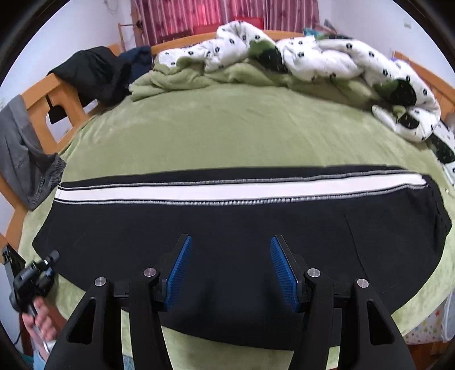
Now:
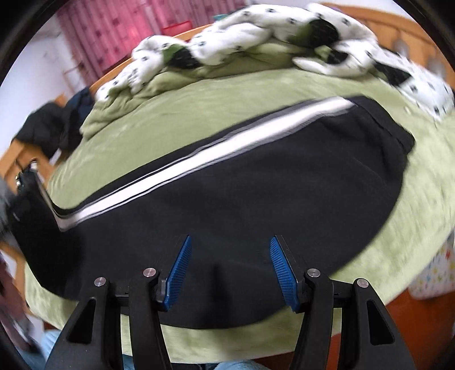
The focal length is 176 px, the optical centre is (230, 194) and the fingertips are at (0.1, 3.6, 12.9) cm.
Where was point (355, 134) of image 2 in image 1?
[422, 209]
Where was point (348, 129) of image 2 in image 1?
[419, 203]
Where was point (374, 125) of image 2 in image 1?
[435, 208]
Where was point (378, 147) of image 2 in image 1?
[433, 225]
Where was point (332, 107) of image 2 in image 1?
[414, 181]
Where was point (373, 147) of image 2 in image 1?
[430, 223]
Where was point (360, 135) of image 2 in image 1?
[425, 212]
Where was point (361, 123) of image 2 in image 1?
[428, 203]
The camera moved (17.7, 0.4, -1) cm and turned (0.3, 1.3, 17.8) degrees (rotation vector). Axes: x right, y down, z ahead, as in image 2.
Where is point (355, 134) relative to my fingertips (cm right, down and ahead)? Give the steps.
In image 1: (422, 209)
Lens distortion: too large to triangulate
Depth ≈ 19.6 cm
Right of the camera ≈ 17.9 cm
Down from the camera ≈ -8.6 cm
From the fingertips = (right, down, depth) - fingertips = (17.9, -8.6, 19.6) - (0.1, 3.6, 12.9) = (17.8, -12.2, 6.7) cm
Would closing now pinch that exact spot? no
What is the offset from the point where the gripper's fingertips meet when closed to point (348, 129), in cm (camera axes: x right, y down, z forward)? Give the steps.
In image 1: (419, 203)
Lens distortion: too large to triangulate
Depth ≈ 20.2 cm
Right of the camera ≈ 17.1 cm
Down from the camera ≈ -9.5 cm
From the fingertips = (right, down, depth) - fingertips = (17.1, -9.5, 20.2) - (0.1, 3.6, 12.9) = (17.0, -13.1, 7.3) cm
Would closing now pinch that exact spot? no
